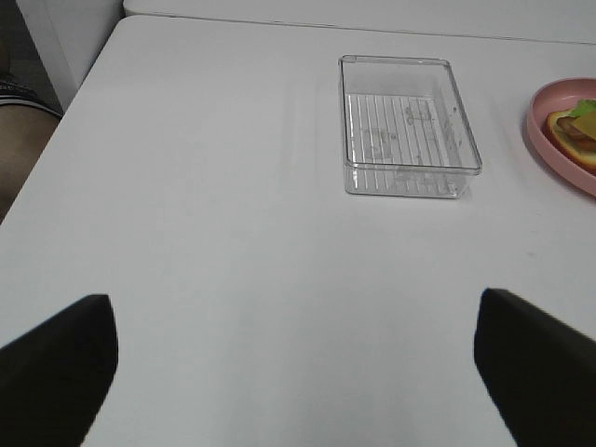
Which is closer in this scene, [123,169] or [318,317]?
[318,317]

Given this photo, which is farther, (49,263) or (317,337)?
(49,263)

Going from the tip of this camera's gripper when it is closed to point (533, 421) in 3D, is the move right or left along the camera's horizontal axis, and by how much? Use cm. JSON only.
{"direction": "right", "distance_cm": 5.0}

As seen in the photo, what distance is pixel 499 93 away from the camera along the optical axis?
0.607m

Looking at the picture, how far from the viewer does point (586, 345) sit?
8.9 cm

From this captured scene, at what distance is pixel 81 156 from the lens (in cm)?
49.4

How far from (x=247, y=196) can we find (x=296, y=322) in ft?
0.479

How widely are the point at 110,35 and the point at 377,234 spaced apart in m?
0.476

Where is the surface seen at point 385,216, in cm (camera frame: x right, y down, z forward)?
(9.0, 1.4, 46.3)

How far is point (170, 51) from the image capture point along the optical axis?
63.1 cm

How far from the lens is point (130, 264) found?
1.346 feet

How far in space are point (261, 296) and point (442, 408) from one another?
0.164 metres

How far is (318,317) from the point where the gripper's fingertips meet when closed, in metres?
0.274

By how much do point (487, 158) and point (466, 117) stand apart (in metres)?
0.065

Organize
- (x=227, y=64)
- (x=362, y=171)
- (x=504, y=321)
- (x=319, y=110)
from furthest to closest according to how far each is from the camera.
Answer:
(x=227, y=64)
(x=319, y=110)
(x=362, y=171)
(x=504, y=321)

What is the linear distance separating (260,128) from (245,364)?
0.280 metres

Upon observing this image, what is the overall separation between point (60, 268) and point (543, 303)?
1.387 feet

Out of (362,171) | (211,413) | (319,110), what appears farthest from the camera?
(319,110)

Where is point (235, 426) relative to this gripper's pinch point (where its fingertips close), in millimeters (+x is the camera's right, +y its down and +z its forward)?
(-43, 126, 207)

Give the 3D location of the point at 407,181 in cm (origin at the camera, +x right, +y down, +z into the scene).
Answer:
(11.2, -2.2, 46.4)

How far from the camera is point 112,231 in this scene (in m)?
0.432

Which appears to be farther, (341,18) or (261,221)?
(341,18)

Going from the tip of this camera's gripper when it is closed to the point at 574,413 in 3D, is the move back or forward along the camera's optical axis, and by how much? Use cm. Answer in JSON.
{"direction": "back", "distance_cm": 3.7}

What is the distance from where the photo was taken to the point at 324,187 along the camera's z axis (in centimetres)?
48.4

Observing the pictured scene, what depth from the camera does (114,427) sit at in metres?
0.323

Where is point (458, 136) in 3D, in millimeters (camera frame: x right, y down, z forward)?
(176, -72, 501)

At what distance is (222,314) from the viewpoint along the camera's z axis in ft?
1.258
